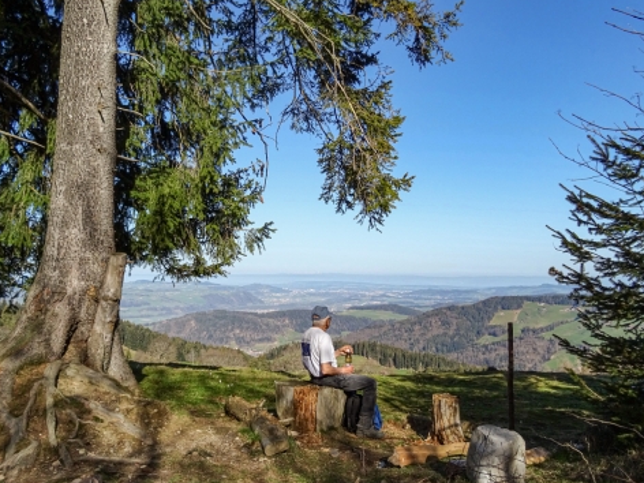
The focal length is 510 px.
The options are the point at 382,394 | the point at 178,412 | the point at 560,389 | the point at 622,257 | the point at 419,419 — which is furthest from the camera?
the point at 560,389

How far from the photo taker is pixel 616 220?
555 centimetres

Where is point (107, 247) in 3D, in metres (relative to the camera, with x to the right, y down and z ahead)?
(-2.92, 0.08, 6.85)

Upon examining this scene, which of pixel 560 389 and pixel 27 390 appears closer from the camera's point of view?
pixel 27 390

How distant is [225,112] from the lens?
8.57 meters

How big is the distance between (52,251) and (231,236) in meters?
3.27

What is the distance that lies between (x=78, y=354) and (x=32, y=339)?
59 cm

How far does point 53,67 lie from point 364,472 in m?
8.05

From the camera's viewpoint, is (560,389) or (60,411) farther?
(560,389)

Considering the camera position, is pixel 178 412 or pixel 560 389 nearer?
pixel 178 412

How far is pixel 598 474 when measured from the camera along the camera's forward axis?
4853mm

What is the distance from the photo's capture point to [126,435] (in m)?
5.60

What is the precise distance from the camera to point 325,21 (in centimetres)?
811

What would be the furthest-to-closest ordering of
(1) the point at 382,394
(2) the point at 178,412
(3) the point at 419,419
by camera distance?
(1) the point at 382,394
(3) the point at 419,419
(2) the point at 178,412

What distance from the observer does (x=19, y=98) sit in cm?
784

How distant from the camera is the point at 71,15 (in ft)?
22.7

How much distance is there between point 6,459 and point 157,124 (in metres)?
5.67

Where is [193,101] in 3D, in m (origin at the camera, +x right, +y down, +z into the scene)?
(-2.18, -2.36, 8.50)

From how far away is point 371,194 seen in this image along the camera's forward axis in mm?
8534

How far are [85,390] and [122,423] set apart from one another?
2.39 feet

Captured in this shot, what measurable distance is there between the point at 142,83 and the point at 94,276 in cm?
336

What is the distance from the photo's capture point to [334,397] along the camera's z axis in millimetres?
6904

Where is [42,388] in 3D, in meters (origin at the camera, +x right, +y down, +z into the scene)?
(-3.17, 1.67, 5.76)
